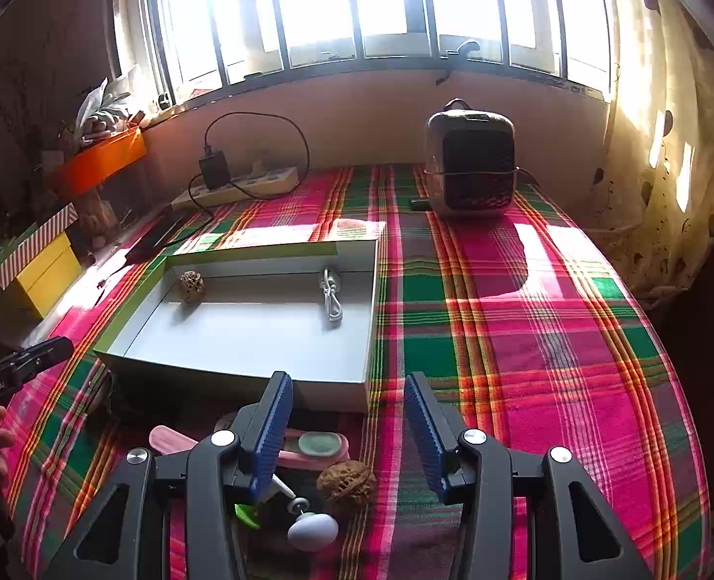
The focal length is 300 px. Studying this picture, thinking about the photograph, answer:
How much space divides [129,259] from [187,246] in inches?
4.84

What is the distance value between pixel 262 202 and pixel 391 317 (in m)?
0.341

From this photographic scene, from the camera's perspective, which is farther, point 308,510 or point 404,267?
point 404,267

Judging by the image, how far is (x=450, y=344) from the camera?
0.693 ft

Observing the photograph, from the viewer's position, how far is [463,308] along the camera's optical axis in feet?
0.785

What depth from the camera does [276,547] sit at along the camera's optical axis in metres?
0.112

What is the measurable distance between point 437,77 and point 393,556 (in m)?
0.633

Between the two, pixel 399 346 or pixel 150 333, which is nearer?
pixel 399 346

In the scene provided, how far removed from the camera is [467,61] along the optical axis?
16.08 inches

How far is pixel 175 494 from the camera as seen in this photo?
57mm

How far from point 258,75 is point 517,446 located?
68.3cm

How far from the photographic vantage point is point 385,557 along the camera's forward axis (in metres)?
0.106

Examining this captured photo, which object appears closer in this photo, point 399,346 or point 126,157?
point 399,346

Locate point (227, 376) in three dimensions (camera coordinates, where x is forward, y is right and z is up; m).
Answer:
(0.166, -0.079, -0.052)

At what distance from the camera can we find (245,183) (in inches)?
19.50

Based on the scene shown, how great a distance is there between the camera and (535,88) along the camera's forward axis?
0.411m

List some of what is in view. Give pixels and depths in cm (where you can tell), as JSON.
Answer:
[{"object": "box", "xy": [248, 362], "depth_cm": 21.5}, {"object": "walnut", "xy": [347, 482], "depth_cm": 12.4}, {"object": "white knob", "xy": [313, 531], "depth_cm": 10.5}, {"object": "pink case", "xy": [315, 445], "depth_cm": 14.3}, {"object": "cable", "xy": [332, 297]}]

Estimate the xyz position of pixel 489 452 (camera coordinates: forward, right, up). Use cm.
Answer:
(6.7, 3.7, -4.4)
